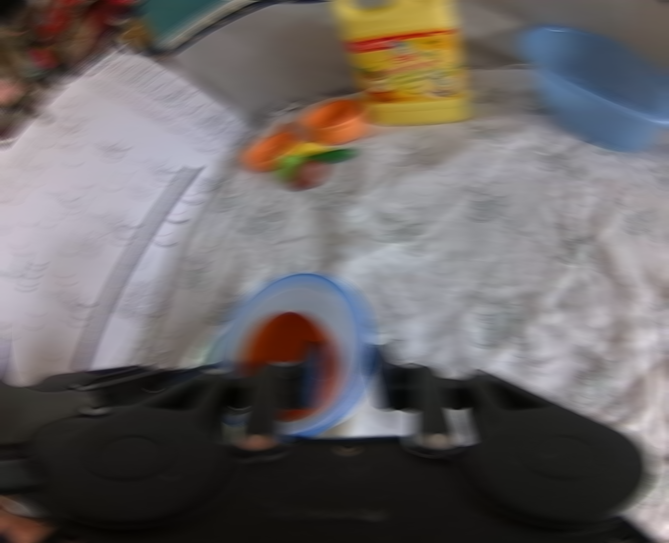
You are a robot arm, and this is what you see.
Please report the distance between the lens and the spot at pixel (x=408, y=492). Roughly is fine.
0.04 m
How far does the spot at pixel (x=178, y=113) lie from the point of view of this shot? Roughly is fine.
0.53 m
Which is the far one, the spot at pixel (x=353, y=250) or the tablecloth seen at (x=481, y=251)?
the spot at pixel (x=353, y=250)
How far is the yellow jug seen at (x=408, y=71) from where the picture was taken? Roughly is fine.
0.35 m
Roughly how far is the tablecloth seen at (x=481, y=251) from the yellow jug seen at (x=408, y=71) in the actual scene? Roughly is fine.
0.26 m
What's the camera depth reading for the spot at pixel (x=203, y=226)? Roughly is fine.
0.45 m
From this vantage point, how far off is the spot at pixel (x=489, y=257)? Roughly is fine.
0.27 m
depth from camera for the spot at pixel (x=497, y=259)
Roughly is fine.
0.27 m
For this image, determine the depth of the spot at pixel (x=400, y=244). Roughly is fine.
0.31 m
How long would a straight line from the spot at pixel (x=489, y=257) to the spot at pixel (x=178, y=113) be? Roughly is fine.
0.65 m
